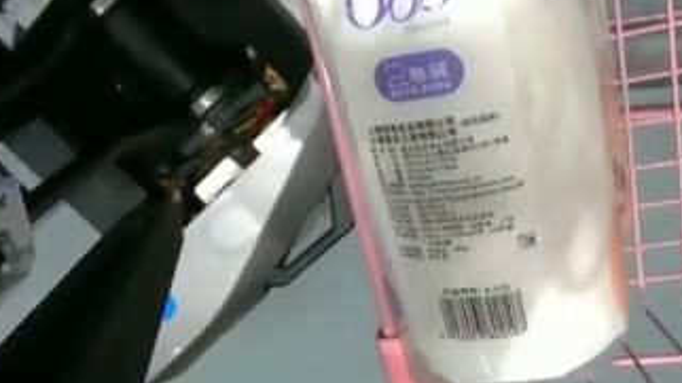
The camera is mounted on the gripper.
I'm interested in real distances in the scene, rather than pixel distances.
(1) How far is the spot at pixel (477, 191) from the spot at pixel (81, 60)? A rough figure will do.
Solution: 678 mm
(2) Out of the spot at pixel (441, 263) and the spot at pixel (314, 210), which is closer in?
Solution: the spot at pixel (441, 263)
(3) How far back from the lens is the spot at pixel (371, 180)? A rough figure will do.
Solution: 214 mm
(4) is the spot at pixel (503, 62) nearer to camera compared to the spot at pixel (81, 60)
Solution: yes
